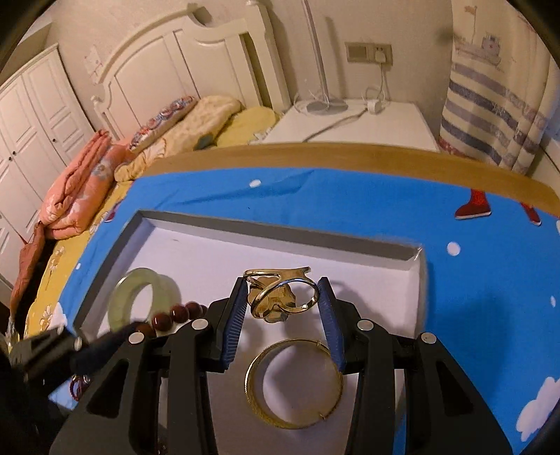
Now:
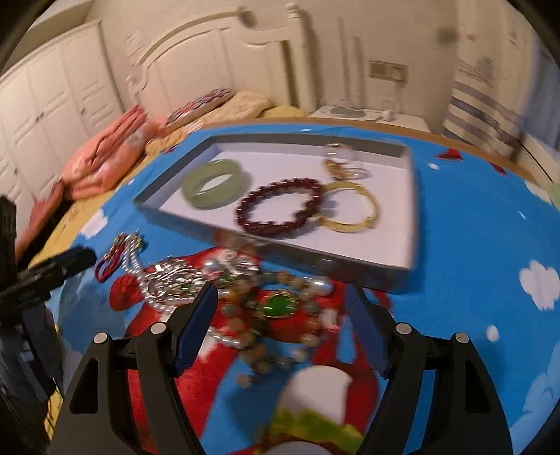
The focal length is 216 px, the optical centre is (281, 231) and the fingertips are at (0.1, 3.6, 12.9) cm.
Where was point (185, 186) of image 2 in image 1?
[111, 311]
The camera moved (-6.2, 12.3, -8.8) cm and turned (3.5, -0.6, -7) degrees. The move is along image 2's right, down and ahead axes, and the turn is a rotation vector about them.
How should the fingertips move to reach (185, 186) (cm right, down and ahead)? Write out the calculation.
Same point in image 1: (111, 311)
Lens distortion: too large to triangulate
Estimated depth ≈ 24.2 cm
Right of the camera ≈ -11.7 cm
Down from the camera ≈ -5.5 cm
Offset = (right, down, depth) − fingertips = (-11.7, -5.5, 24.2) − (0.1, 3.6, 12.9) = (-11.8, -9.1, 11.3) cm
Would closing now pinch that exact spot? no
